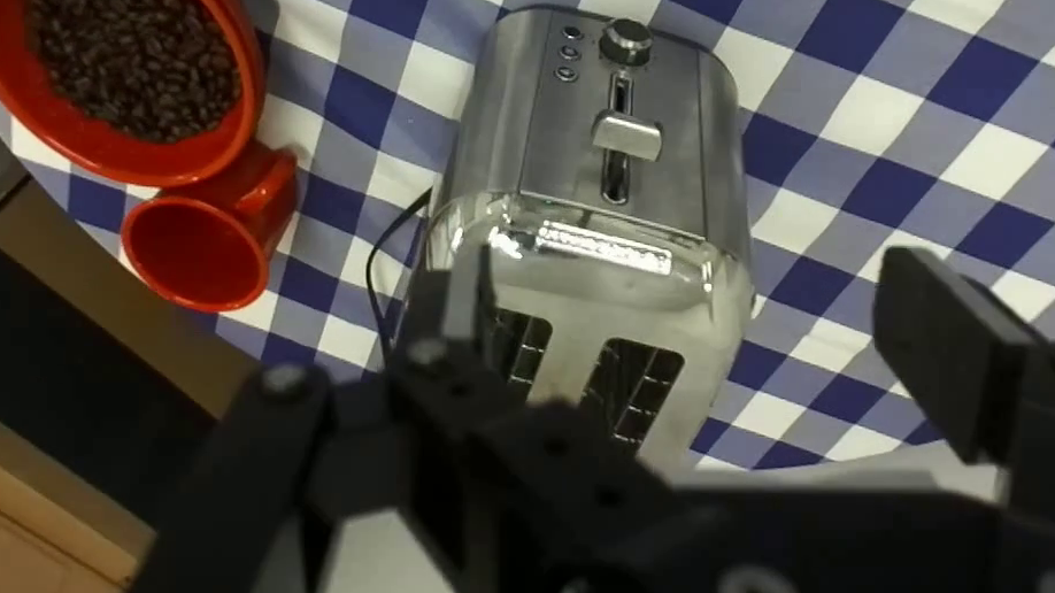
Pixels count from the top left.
**Question:** The red mug seen at (x=200, y=233) doesn't move. Which way, right or left, does the round knob seen at (x=624, y=36) need to travel in the image to reach it?
**Answer:** Left.

**Question:** With the gripper camera view in mind, would the red mug seen at (x=200, y=233) be narrower than 170 mm? Reply YES or NO.
**Answer:** YES.

**Question:** Which way in the image, up or down, should the robot move the red mug seen at (x=200, y=233) to put it at the round knob seen at (x=624, y=36)?
**Answer:** Up.

